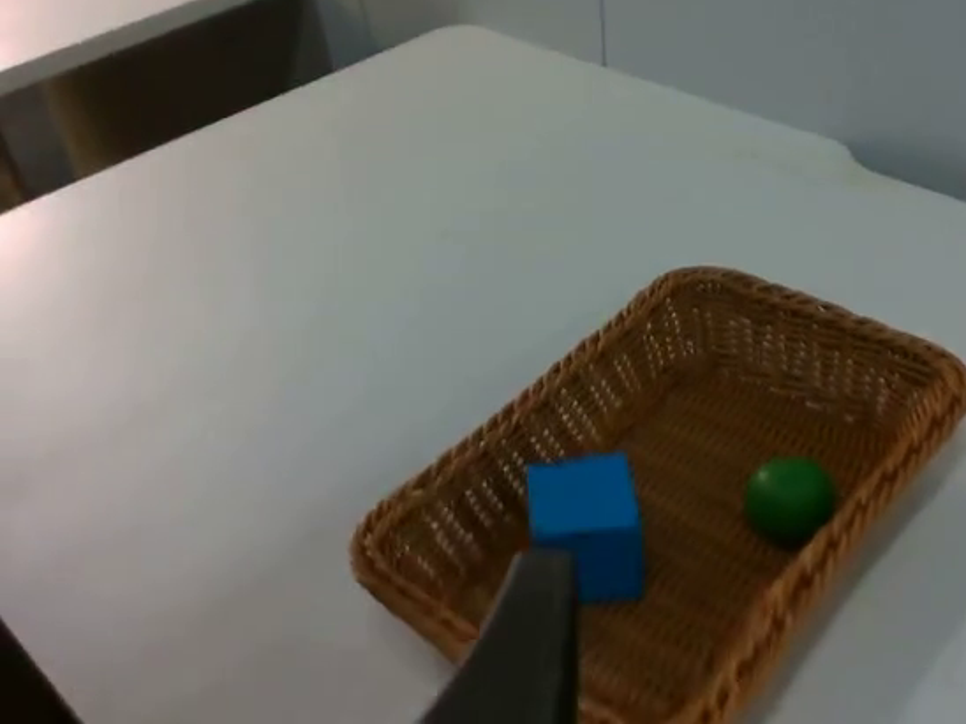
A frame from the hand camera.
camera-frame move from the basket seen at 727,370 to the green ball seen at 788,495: 1 cm to the right, 6 cm down and 13 cm back
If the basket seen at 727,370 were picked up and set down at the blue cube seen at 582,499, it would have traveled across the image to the left.
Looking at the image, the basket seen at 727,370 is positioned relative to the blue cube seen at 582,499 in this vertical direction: up.
